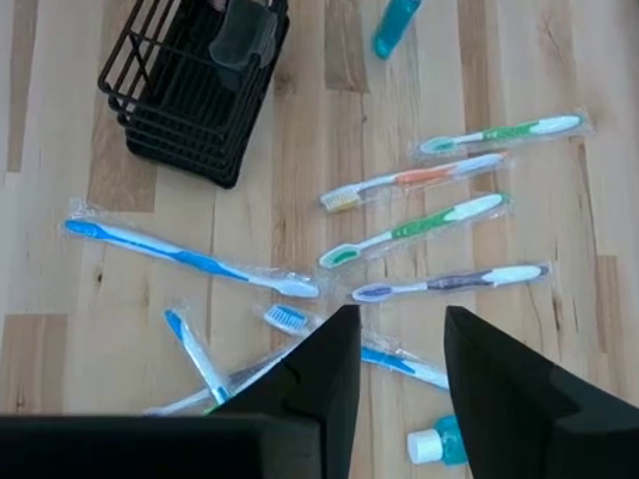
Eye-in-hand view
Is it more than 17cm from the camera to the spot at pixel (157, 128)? yes
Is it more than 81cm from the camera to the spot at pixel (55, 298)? no
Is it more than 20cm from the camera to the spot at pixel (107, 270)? yes
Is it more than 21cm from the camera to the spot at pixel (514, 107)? yes
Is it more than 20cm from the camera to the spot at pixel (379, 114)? yes
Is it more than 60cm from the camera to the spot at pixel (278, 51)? no
